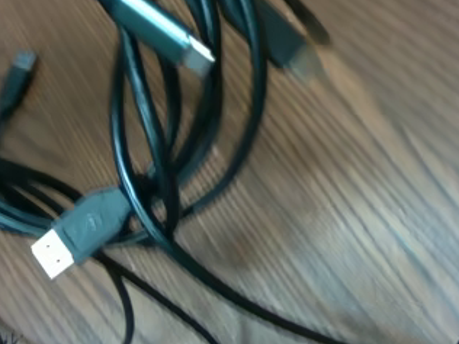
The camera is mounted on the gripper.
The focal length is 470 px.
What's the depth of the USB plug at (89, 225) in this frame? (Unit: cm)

15.1

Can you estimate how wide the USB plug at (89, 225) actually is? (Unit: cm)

1.6

